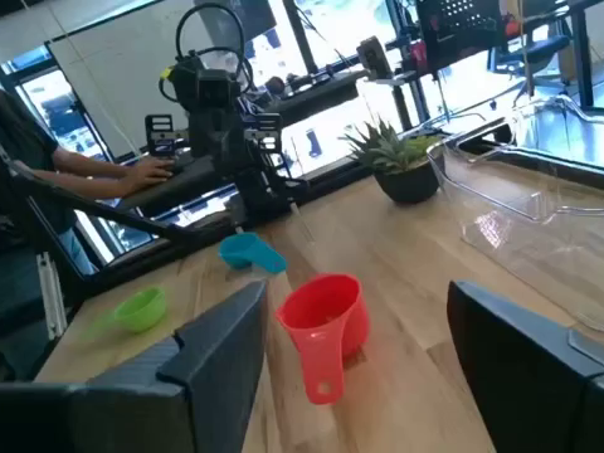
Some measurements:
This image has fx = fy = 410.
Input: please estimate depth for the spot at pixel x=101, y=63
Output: 3.153m
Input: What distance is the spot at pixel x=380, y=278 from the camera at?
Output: 0.454m
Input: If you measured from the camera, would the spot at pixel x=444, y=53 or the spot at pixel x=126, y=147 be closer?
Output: the spot at pixel x=444, y=53
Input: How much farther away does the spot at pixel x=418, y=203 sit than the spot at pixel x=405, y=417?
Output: 0.299m
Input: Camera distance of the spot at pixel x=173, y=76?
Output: 0.599m
